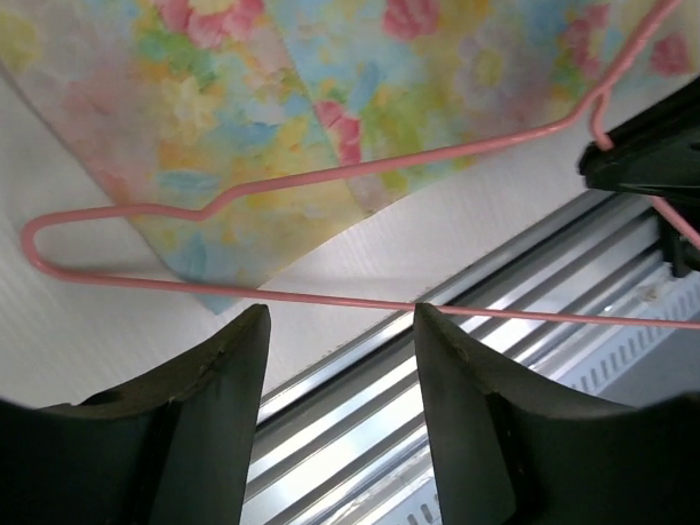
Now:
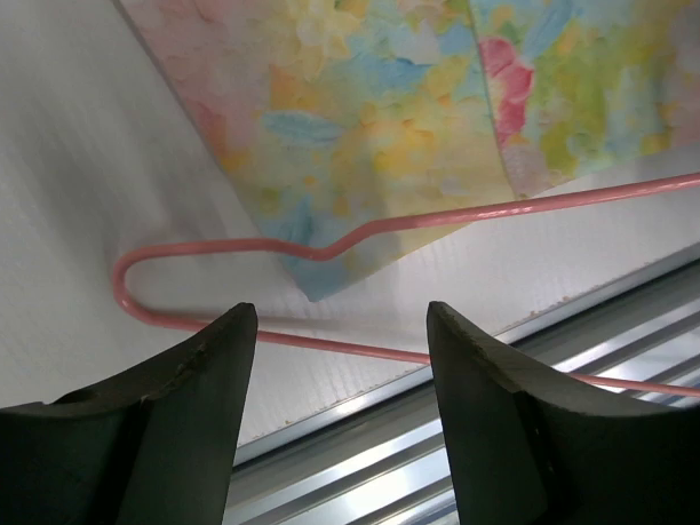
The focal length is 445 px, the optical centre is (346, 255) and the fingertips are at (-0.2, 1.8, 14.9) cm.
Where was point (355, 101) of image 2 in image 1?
[225, 157]
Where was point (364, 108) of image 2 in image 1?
[233, 161]
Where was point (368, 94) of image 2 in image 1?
[235, 150]
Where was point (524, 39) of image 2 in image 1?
[347, 99]
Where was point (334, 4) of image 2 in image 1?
[199, 90]
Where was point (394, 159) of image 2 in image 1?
[263, 196]
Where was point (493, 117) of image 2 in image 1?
[336, 156]
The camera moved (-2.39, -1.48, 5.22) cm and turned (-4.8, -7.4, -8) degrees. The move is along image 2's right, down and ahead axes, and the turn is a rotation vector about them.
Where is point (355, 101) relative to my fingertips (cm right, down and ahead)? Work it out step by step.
Same point in image 1: (225, 157)
Lens distortion: small
Without the rotation = (225, 157) rotated by (4.8, 7.4, 8) degrees = (300, 108)
Parallax in x = 300 − 355 = -55 px
Pixels from centre = 300 − 346 = -46 px
Depth = (focal length × move right − pixels from centre × move ahead) / parallax = (445 × (-2.39) − (-46) × 5.22) / (-55) = (-1063.55 − (-240.12)) / (-55) = -823.43 / (-55) = 15.0 cm
Right of the camera = (x − centre x) × depth / focal length = (355 − 346) × 15.0 / 445 = 0.3 cm
Down from the camera = (y − centre y) × depth / focal length = (101 − 255) × 15.0 / 445 = -5.2 cm
From the fingertips = (right, down, depth) − fingertips = (0.3, -5.2, 15.0) − (-0.2, 1.8, 14.9) = (0.5, -7.0, 0.1) cm
Would closing now pinch that exact spot? no
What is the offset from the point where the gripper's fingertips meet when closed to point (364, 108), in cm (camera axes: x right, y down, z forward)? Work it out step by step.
Same point in image 1: (233, 161)
Lens distortion: small
Without the rotation = (233, 161) rotated by (4.8, 7.4, 8) degrees = (307, 113)
Parallax in x = 307 − 364 = -57 px
Pixels from centre = 307 − 346 = -39 px
Depth = (focal length × move right − pixels from centre × move ahead) / parallax = (445 × (-2.39) − (-39) × 5.22) / (-57) = (-1063.55 − (-203.58)) / (-57) = -859.97 / (-57) = 15.1 cm
Right of the camera = (x − centre x) × depth / focal length = (364 − 346) × 15.1 / 445 = 0.6 cm
Down from the camera = (y − centre y) × depth / focal length = (108 − 255) × 15.1 / 445 = -5.0 cm
From the fingertips = (right, down, depth) − fingertips = (0.6, -5.0, 15.1) − (-0.2, 1.8, 14.9) = (0.8, -6.8, 0.2) cm
Would closing now pinch that exact spot? no
